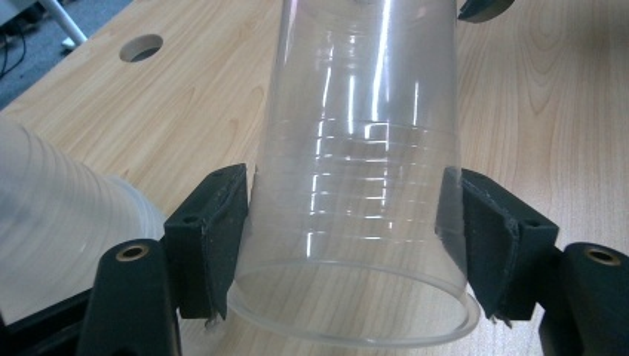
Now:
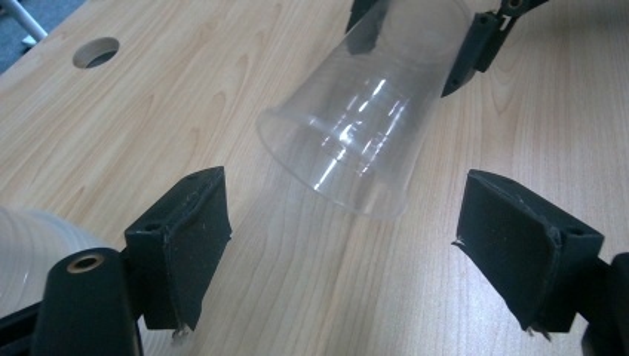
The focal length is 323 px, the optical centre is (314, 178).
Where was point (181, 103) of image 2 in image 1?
[221, 95]
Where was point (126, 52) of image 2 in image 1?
[169, 48]
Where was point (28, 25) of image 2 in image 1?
[69, 28]
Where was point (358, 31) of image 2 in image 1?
moved
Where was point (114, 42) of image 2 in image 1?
[158, 39]
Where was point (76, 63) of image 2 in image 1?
[122, 57]
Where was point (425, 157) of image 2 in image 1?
[460, 154]
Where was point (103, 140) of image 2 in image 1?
[146, 127]
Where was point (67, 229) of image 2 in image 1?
[135, 192]
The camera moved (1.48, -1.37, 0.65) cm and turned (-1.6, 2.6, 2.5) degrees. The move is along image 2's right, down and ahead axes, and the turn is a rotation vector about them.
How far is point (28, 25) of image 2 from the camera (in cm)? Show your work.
In image 1: (69, 28)
Lens distortion: small
Without the rotation = (69, 28) rotated by (1.6, -2.6, -2.5) degrees = (35, 23)
Disparity in x = 35 - 28 = 7 px, too small to triangulate
Depth by eye ~ 134.6 cm
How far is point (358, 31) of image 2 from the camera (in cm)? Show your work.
In image 1: it moved, so can't triangulate
Depth by eye ~ 17.1 cm
